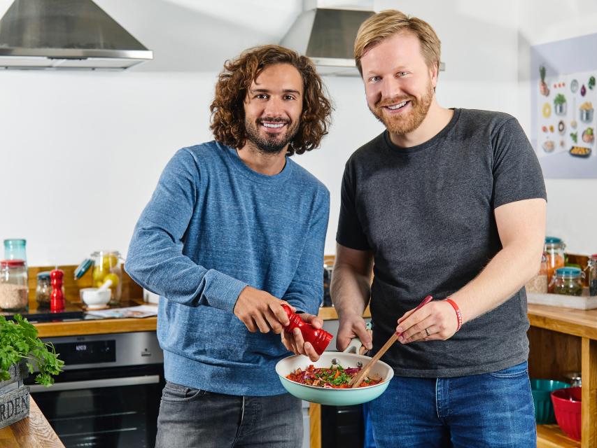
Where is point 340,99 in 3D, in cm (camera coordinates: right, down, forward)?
(21, -61, 371)

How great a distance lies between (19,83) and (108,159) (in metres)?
0.49

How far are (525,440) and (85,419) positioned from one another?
5.68ft

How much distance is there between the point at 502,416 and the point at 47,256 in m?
2.28

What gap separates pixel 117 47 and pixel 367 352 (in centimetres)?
155

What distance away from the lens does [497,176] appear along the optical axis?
1683 millimetres

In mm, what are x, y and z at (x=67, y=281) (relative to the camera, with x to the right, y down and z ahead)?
(-1017, 254, 3327)

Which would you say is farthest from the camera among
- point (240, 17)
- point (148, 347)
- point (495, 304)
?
point (240, 17)

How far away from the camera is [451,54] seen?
152 inches

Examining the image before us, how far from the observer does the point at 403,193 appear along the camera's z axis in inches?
69.7

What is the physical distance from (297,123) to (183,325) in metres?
0.57

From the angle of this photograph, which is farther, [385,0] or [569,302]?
[385,0]

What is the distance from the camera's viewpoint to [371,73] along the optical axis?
5.71ft

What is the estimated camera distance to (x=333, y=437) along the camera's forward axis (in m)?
3.06

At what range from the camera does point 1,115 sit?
10.6 feet

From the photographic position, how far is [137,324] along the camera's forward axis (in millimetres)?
2845

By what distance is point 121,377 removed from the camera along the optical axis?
2.84m

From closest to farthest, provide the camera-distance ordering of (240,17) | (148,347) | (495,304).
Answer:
1. (495,304)
2. (148,347)
3. (240,17)

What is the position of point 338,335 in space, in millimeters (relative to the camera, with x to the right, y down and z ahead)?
(98, 275, 1870)

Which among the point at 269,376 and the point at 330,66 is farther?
the point at 330,66

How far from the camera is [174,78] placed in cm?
346

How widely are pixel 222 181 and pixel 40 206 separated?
69.5 inches

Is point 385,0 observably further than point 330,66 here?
Yes
